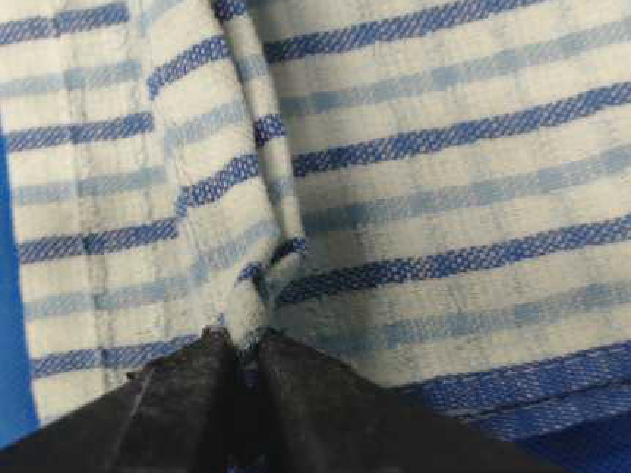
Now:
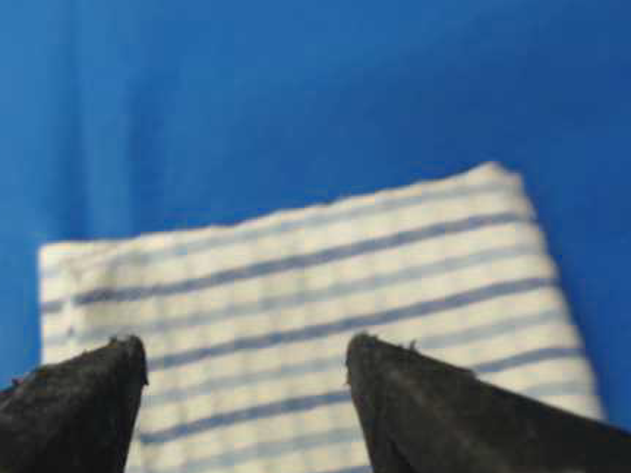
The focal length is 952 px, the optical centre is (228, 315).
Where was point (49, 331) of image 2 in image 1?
[10, 72]
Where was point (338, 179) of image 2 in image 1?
out of view
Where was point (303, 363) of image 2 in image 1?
[418, 88]
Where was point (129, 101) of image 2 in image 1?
out of view
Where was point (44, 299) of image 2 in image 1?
out of view
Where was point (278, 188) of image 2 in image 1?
out of view
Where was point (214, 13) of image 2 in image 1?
out of view
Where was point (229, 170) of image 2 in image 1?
out of view
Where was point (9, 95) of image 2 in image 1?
out of view
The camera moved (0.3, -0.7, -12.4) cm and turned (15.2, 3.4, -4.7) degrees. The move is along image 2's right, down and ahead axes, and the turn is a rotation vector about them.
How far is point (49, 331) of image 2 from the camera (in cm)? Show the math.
In image 1: (10, 72)
Lens distortion: small
Corrected for the turn = (10, 72) rotated by (-15.2, -3.4, 4.7) degrees = (-32, 309)
Parallax in x = -32 − 49 = -81 px
Pixels from centre = -32 − 228 = -260 px
Depth = (focal length × move right − pixels from centre × move ahead) / parallax = (952 × 0.3 − (-260) × (-12.4)) / (-81) = (285.6 − 3224) / (-81) = -2938.4 / (-81) = 36.3 cm
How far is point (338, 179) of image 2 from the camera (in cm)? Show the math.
In image 1: out of view, so can't triangulate
Estimated depth ≈ 37.4 cm
